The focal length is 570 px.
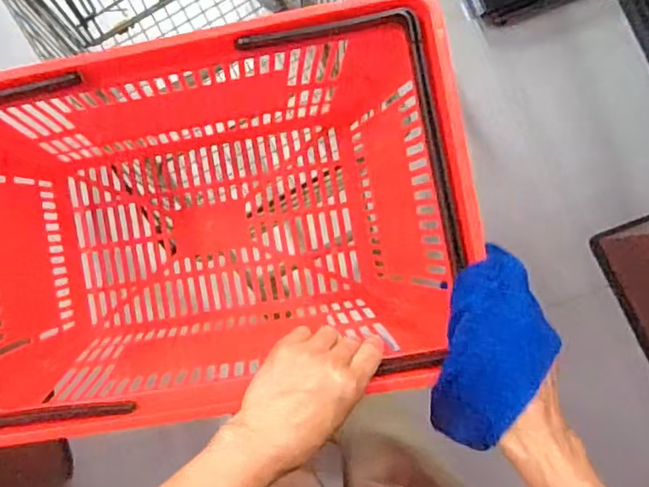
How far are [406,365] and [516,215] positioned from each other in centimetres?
102.9

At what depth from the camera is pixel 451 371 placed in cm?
48.1

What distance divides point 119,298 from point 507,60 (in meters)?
1.107

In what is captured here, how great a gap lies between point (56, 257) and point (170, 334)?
172 millimetres

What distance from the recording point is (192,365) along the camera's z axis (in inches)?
21.94

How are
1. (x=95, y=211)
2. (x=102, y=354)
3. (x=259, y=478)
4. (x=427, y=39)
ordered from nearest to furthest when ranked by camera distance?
(x=259, y=478), (x=427, y=39), (x=102, y=354), (x=95, y=211)

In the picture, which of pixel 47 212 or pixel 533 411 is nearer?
pixel 533 411

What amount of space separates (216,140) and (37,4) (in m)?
0.466

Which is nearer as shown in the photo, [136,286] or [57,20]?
[136,286]

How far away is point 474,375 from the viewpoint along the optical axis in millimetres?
477

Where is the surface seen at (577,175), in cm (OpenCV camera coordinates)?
(54.1, -15.3, 140.9)

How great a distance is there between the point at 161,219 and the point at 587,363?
1.086m

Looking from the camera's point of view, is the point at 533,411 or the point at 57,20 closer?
the point at 533,411

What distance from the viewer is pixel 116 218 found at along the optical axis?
698 mm

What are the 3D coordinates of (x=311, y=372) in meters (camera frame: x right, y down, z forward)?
(-0.014, 0.101, 0.456)

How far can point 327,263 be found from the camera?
0.727 metres

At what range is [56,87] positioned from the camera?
472 millimetres

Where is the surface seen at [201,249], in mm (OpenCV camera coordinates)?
(-160, 8, 711)

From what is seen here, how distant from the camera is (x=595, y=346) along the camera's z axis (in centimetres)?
140.3

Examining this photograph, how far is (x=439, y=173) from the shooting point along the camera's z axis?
0.507 m

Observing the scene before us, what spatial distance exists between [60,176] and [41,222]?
73mm

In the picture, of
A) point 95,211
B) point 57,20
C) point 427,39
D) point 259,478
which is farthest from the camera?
point 57,20

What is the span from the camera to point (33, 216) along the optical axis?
24.16 inches
